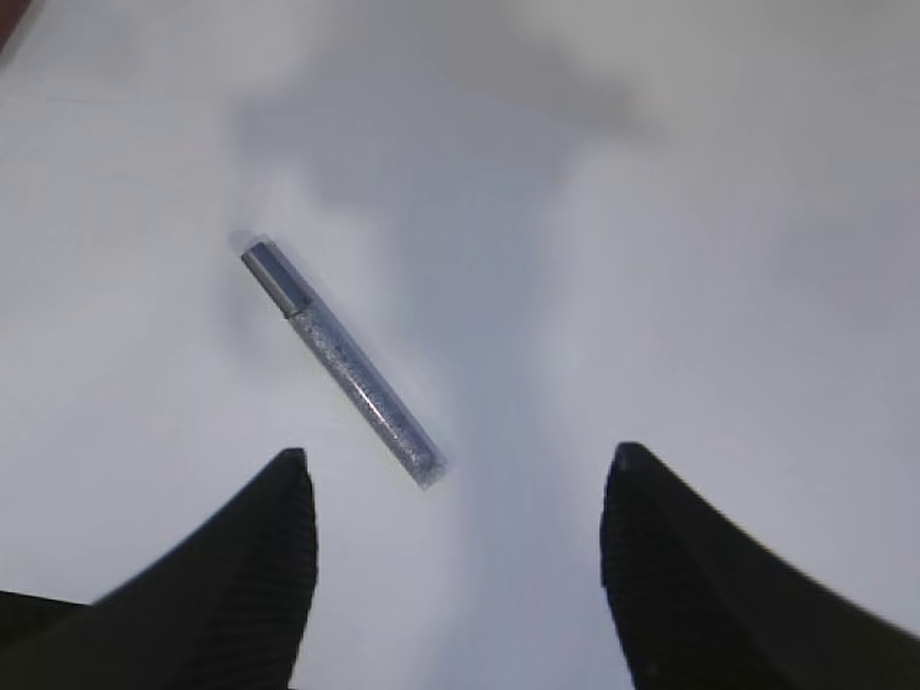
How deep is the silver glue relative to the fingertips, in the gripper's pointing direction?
Still 16.8 cm.
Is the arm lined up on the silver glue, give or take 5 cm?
No
